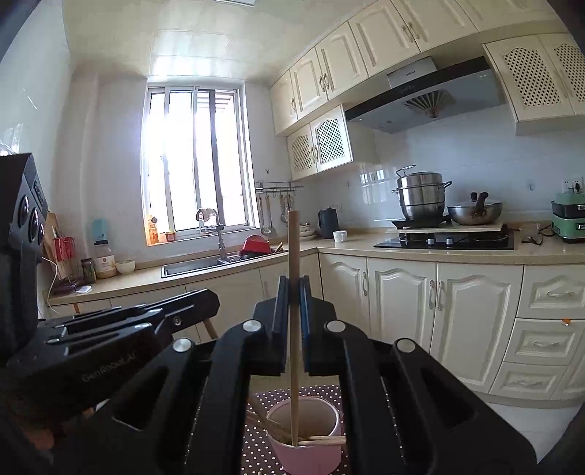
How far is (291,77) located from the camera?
169.8 centimetres

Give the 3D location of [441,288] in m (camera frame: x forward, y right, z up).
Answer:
(0.809, 0.653, -0.279)

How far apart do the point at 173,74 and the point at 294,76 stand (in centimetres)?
109.4

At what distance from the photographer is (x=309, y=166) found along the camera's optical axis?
1.900 m

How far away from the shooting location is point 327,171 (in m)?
1.814

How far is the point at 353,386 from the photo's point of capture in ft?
0.160

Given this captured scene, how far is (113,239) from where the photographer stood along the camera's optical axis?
3.999ft

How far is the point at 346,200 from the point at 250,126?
1.122 m

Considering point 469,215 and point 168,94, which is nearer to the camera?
point 469,215

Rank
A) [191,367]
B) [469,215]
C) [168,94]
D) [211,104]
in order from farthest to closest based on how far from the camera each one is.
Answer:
[211,104] → [168,94] → [469,215] → [191,367]

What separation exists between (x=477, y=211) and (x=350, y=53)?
1231 millimetres

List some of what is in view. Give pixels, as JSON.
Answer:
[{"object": "cup", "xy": [307, 449]}]

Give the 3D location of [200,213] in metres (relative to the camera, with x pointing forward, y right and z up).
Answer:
(1.433, -0.628, 0.077)

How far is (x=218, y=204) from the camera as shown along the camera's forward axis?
1.813m

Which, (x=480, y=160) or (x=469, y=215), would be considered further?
(x=480, y=160)

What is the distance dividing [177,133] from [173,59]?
2.223ft

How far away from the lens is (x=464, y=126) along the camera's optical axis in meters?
1.018

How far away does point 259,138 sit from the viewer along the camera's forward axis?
196.0 centimetres
